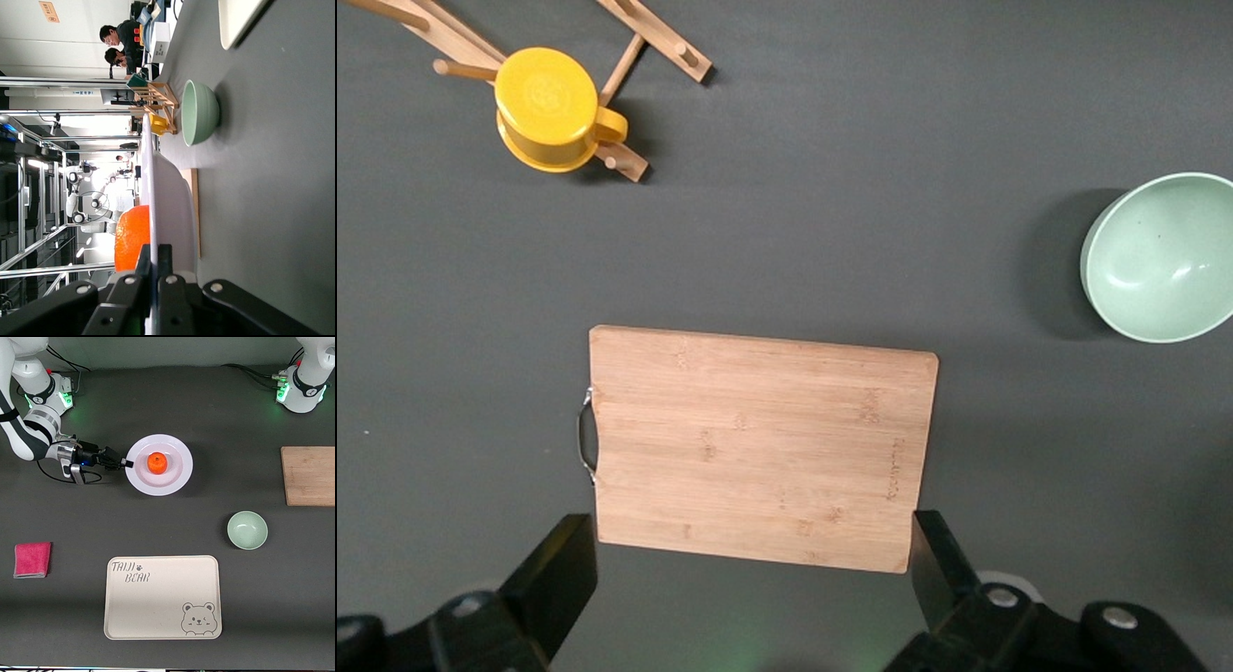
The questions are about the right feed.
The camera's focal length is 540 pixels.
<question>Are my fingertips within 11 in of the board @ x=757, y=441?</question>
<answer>No</answer>
